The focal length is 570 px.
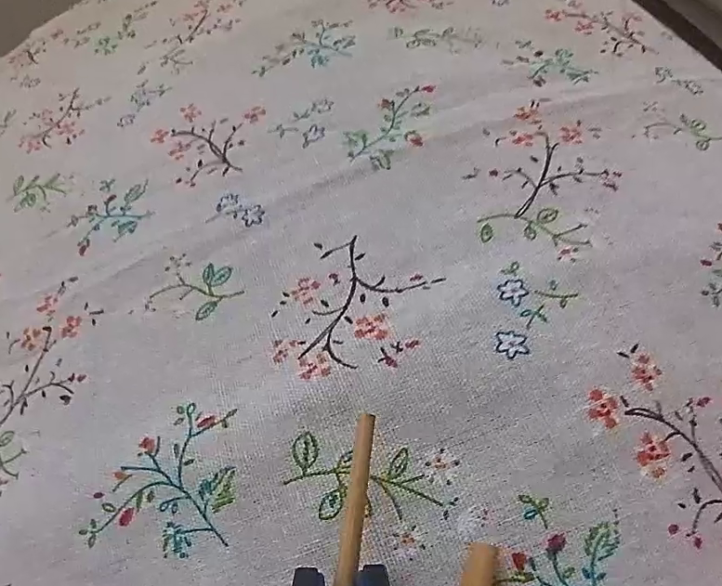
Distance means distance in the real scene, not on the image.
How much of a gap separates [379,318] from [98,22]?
1.061 feet

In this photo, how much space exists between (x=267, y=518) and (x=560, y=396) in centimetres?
8.7

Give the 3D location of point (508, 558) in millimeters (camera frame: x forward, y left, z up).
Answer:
(127, -37, -64)

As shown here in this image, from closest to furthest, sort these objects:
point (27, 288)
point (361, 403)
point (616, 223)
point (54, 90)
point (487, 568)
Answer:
point (487, 568) < point (361, 403) < point (616, 223) < point (27, 288) < point (54, 90)

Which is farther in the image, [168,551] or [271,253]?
[271,253]

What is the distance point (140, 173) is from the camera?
23.8 cm

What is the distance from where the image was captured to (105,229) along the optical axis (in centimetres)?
22.1

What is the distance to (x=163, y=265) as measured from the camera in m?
0.20

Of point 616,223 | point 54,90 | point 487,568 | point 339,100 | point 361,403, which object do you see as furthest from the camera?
point 54,90

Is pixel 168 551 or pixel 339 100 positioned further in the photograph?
pixel 339 100

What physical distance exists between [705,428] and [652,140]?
12.1 cm

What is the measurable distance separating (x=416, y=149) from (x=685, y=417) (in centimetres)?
13.4

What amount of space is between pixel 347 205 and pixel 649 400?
119mm

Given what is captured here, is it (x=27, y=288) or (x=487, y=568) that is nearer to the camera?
(x=487, y=568)

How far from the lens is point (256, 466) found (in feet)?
0.49

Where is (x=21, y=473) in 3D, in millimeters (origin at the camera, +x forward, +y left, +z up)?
(161, 115, -55)

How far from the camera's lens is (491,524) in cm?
13.3

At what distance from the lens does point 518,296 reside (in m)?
0.17

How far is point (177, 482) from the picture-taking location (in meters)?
0.15

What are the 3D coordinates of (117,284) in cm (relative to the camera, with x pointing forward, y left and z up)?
(20.2, 9.0, 0.6)

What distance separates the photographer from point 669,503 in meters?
0.13

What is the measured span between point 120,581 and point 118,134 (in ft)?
0.69

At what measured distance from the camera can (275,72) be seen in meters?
0.26
